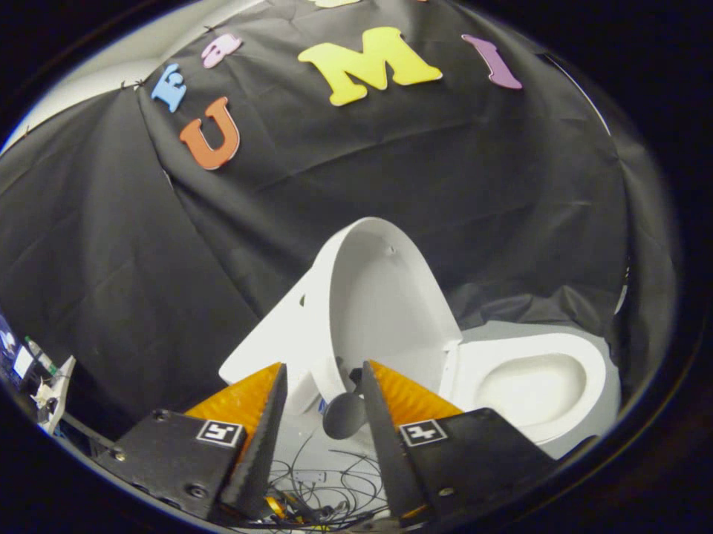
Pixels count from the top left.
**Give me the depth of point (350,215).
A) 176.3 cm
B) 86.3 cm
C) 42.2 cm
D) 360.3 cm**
B)

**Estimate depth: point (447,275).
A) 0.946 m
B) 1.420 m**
A)

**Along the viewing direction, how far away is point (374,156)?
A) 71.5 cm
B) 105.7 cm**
A)

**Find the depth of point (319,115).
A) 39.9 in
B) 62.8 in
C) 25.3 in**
C)

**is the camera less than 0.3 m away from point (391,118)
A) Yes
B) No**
B)

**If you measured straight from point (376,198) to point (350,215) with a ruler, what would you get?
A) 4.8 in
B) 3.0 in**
A)

